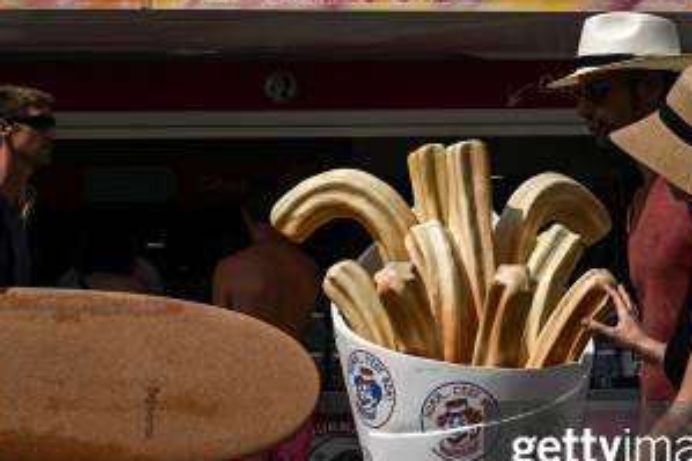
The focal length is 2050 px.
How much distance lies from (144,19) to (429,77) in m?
1.52

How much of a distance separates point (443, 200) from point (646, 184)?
0.48 metres

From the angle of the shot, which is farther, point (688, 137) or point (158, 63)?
point (158, 63)

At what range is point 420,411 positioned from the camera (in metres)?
4.62

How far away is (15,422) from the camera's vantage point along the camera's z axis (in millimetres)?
5878

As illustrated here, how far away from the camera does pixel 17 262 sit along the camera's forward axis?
19.9 feet

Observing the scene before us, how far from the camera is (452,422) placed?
459cm

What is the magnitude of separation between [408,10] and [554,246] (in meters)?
3.34

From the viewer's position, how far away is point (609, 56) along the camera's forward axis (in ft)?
16.7

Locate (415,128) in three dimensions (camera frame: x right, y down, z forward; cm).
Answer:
(32, -47, 946)

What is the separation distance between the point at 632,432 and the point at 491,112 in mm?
4758

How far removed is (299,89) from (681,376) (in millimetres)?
5881

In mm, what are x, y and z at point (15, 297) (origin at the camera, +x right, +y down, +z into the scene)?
(-960, 195, 5947)

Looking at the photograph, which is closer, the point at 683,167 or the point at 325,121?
the point at 683,167

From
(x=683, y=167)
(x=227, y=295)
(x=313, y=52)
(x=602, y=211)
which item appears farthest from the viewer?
(x=313, y=52)

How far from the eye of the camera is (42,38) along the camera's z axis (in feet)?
29.5

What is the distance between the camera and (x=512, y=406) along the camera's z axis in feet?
15.1

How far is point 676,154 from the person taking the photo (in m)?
3.80

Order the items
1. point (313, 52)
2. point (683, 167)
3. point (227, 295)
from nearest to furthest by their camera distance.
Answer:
point (683, 167) → point (227, 295) → point (313, 52)

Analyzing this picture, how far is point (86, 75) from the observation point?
9.38 meters

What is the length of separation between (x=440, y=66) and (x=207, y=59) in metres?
1.07

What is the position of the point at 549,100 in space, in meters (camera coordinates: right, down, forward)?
(0.92, -0.59, 9.32)

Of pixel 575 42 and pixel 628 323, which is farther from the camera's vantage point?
pixel 575 42
